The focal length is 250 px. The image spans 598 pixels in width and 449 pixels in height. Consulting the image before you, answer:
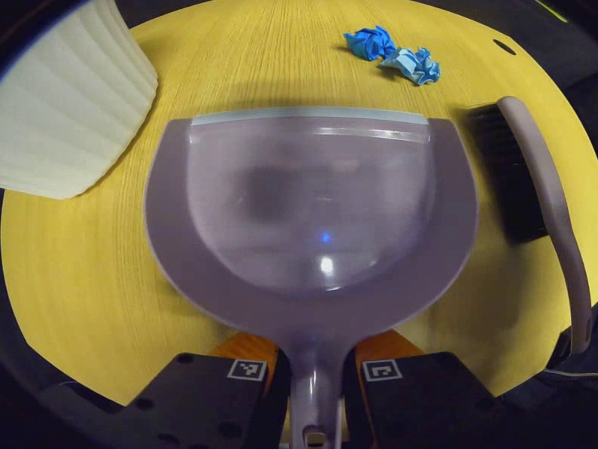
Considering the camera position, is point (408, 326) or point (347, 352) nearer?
point (347, 352)

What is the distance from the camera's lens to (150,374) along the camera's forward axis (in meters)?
0.135

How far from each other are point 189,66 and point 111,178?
0.445 ft

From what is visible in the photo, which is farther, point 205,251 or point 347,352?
point 205,251

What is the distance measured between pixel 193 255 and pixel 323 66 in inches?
7.35

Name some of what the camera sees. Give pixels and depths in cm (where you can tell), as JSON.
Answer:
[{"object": "trash", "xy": [396, 59], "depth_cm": 12.8}, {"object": "garbage bin", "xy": [59, 129]}, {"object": "desktop", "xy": [81, 288]}, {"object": "dustpan", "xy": [311, 205], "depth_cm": 14.5}, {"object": "broom", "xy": [547, 190]}]

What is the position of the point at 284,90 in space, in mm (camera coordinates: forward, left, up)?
(155, 12, 114)

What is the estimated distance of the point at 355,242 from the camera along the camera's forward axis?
0.142 meters

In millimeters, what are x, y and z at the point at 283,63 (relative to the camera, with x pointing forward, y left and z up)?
(158, 15, 151)

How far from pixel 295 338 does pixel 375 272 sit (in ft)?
0.219

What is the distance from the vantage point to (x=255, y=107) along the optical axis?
0.155 metres

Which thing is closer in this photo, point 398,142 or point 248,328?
point 248,328

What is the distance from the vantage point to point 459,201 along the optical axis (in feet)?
0.417

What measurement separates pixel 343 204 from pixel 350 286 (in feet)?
0.186

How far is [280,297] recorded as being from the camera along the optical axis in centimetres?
13.4

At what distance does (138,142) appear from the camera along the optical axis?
0.515ft

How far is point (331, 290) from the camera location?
13.7cm

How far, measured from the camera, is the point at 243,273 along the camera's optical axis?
14.0cm
